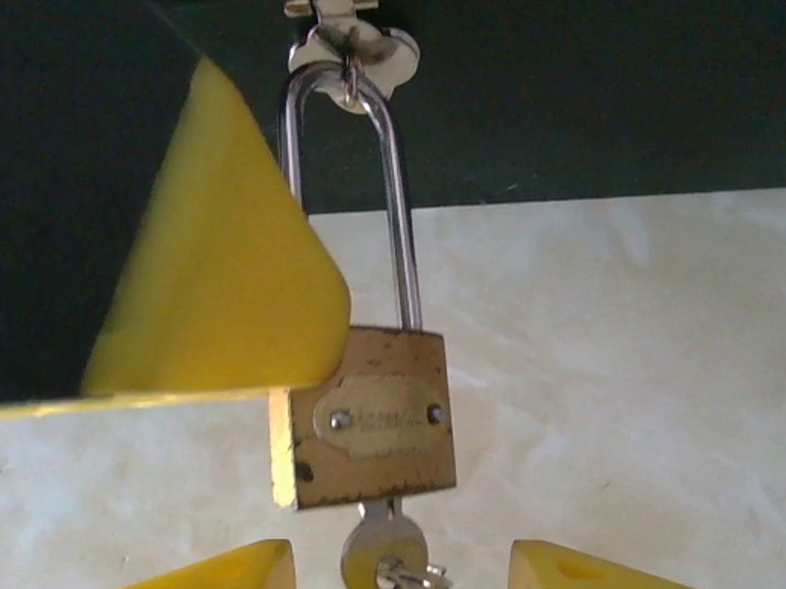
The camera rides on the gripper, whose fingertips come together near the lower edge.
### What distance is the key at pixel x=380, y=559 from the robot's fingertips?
0.4 inches

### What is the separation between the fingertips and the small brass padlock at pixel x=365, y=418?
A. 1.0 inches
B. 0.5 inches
A

